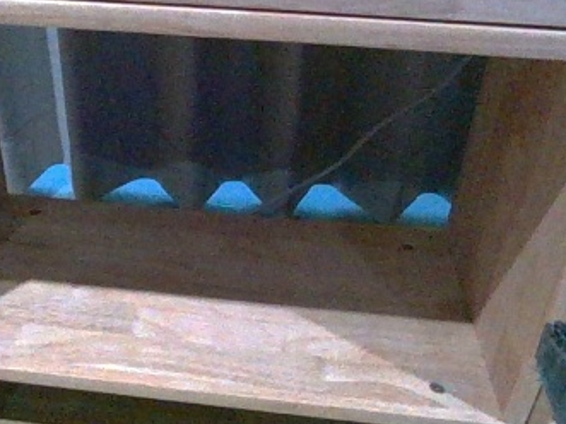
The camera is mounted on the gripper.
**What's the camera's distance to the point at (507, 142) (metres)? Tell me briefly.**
It's 0.63 m away.

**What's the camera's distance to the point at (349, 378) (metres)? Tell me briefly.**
It's 0.63 m away.

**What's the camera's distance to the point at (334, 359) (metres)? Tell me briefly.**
It's 0.65 m away.

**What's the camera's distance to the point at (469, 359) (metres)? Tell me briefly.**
It's 0.67 m away.

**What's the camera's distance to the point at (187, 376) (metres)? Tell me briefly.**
It's 0.61 m away.

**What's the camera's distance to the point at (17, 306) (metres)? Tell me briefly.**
It's 0.66 m away.

